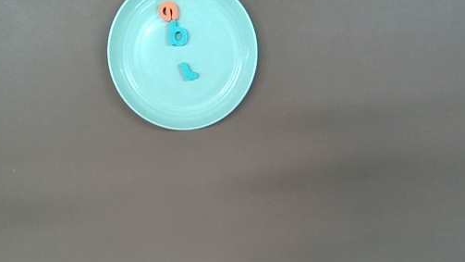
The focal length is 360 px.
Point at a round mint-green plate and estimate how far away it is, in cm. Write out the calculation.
Location: (219, 51)
Opposite edges: (107, 52), (257, 52)
Span in the image = 257 - 107 = 150 px
True span ≈ 19.9 cm
Depth = focal length * true span / span in the image = 360 * 19.9 / 150 = 47.8 cm
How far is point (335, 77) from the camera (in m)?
0.51
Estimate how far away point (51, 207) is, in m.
0.57
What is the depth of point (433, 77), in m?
0.51
